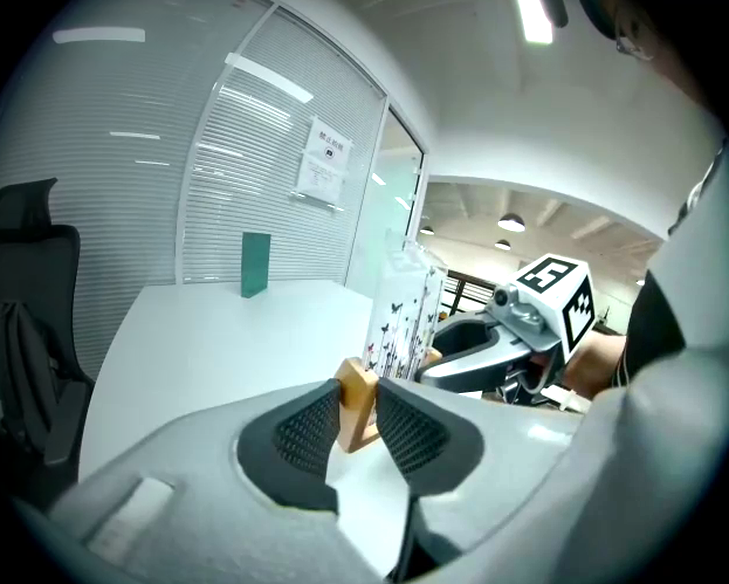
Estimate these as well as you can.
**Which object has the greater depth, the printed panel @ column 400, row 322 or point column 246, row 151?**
point column 246, row 151

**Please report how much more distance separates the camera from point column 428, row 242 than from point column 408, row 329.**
5.826 m

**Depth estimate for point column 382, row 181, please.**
1.425 m

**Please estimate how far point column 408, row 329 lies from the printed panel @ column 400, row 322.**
0.013 m

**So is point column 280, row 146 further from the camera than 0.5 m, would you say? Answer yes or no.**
yes

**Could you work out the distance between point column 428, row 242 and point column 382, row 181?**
5.063 m

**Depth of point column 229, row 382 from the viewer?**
0.267 m

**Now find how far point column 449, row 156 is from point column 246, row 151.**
2.251 m

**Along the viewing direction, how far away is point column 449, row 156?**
1.771 m

